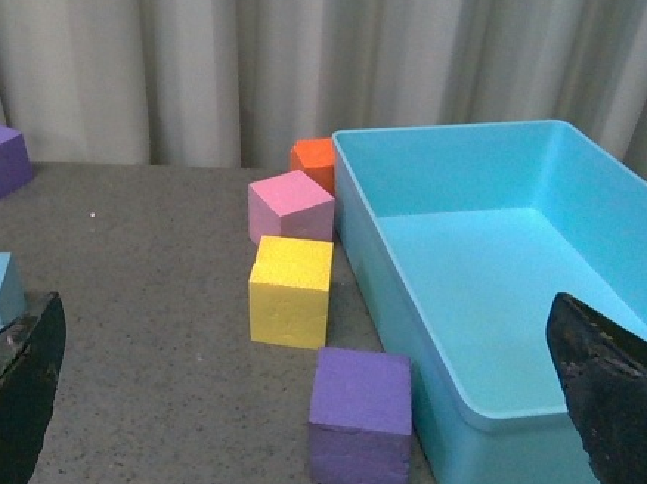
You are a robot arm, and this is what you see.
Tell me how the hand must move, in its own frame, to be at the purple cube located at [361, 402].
Right 5.9 centimetres, down 21.6 centimetres and forward 15.6 centimetres.

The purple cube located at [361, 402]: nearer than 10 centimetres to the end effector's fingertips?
No.

